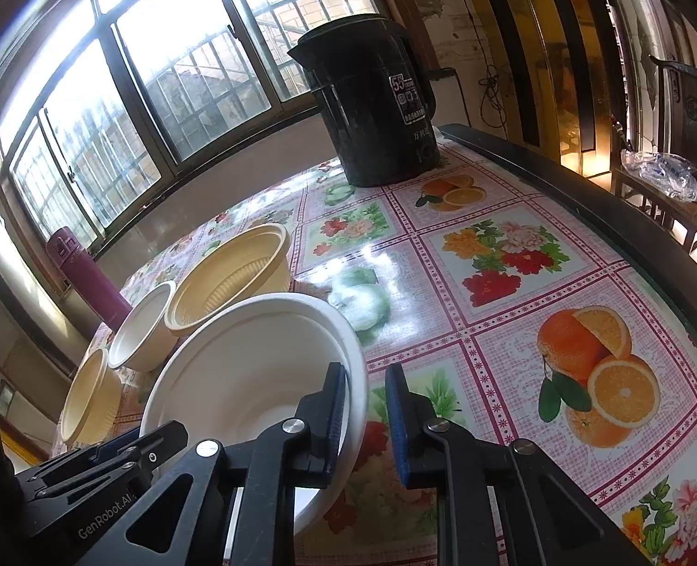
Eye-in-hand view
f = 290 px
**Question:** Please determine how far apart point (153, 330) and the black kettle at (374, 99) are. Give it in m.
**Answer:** Going straight from point (153, 330) to the black kettle at (374, 99) covers 0.356 m.

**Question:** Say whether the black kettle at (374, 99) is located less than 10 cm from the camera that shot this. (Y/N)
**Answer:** N

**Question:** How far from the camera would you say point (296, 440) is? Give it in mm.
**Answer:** Relative to the camera, point (296, 440) sits at a depth of 70 mm.

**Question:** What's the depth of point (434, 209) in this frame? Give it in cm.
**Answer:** The depth of point (434, 209) is 27.9 cm.

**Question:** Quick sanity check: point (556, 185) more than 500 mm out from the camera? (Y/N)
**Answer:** N

